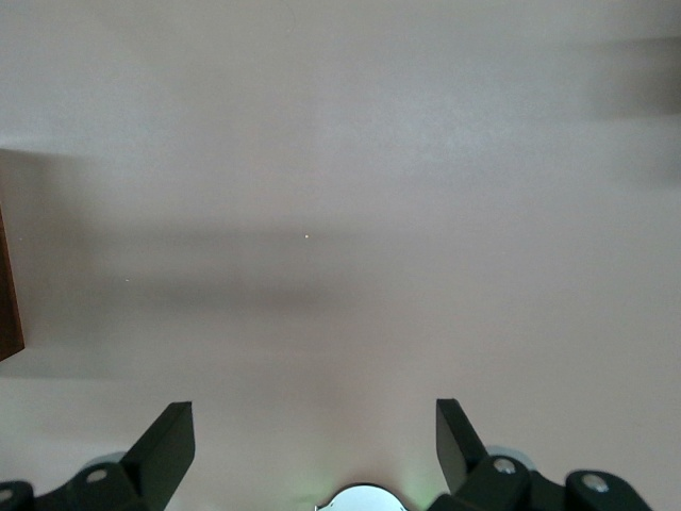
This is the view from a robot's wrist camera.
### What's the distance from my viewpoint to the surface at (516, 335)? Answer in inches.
I'd estimate 25.8 inches.

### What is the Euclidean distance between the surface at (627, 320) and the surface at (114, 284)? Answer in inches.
Around 32.8 inches, point to point.

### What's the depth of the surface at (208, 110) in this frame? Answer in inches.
24.4 inches from the camera.

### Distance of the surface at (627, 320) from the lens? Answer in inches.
25.0 inches or so.

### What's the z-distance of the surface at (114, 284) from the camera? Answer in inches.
27.3 inches or so.

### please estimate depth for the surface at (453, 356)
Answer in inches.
About 26.4 inches from the camera.

